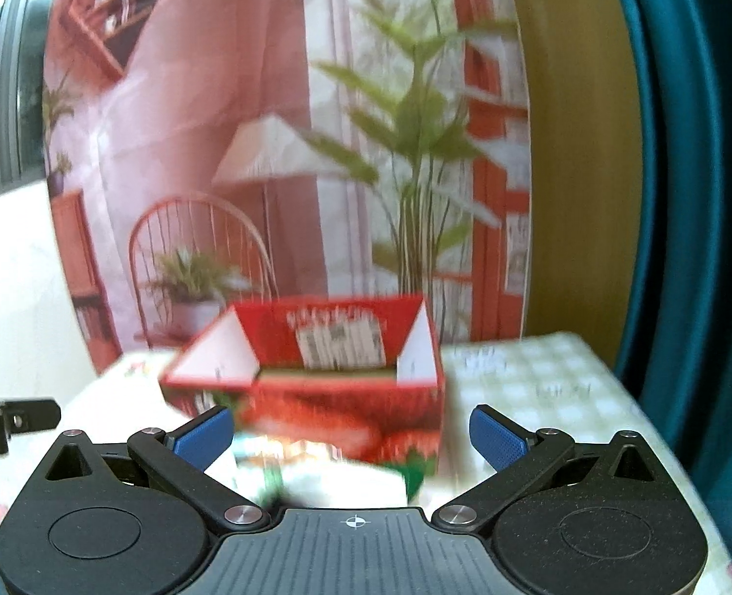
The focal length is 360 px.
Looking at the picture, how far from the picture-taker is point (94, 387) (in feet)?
1.828

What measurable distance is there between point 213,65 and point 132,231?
0.435m

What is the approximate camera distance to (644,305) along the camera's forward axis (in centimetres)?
58.3

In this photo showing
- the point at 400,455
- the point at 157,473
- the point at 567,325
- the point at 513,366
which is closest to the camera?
the point at 157,473

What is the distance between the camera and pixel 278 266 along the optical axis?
2.378 ft

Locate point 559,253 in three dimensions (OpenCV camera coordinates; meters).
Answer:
(0.369, -0.089, 0.626)

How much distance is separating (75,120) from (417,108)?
0.874 m

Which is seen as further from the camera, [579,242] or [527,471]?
[579,242]

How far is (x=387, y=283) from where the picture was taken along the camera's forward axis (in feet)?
2.296

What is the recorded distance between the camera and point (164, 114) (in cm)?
63.3

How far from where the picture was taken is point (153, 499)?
0.052 metres

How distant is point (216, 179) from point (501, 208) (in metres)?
0.552

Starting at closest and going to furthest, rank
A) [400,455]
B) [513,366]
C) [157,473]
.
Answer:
[157,473]
[400,455]
[513,366]

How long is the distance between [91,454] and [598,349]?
85.0 centimetres

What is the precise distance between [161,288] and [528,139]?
0.855m

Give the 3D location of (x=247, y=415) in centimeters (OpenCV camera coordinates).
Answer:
(-12.1, 12.0, 34.8)

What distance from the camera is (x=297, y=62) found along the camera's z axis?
56.5 cm

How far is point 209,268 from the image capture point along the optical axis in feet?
2.457

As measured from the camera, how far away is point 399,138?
0.597 metres

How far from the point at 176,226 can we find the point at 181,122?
0.234 meters

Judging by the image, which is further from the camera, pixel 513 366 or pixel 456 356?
pixel 456 356

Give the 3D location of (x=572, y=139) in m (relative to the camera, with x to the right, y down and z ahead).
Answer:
(0.377, -0.293, 0.546)
